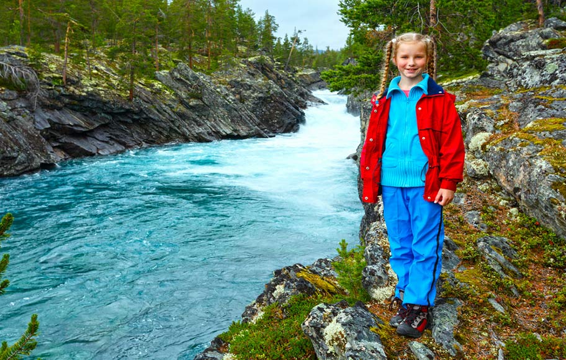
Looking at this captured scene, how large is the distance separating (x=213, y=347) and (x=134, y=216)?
12.0m

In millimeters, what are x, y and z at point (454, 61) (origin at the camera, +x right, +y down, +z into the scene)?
(7930, -5492, 16531)

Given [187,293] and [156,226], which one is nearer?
[187,293]

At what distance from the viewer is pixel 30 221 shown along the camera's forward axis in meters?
15.5

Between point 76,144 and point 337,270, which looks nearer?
point 337,270

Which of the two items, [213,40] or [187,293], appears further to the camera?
[213,40]

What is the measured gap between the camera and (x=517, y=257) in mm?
5805

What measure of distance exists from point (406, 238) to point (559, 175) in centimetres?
394

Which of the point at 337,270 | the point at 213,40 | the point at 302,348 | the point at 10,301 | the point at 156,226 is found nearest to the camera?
the point at 302,348

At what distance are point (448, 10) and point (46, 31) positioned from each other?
4246cm

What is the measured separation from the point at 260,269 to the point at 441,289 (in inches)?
288

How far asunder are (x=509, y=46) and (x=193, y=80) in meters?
33.2

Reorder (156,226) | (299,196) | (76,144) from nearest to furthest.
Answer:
(156,226) → (299,196) → (76,144)

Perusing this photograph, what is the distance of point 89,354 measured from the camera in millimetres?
7656

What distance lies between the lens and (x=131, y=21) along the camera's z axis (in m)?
39.1

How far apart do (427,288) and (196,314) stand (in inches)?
267

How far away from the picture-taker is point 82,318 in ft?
29.1

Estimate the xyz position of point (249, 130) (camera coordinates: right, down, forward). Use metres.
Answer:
(-4.02, -5.86, 42.50)

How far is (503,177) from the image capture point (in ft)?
25.6

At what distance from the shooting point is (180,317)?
8.90 m

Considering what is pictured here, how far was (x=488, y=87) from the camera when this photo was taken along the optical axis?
13.6 metres

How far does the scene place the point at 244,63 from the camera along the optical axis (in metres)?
52.8

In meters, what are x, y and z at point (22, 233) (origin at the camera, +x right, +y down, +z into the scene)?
(-10.34, 2.10, 14.18)
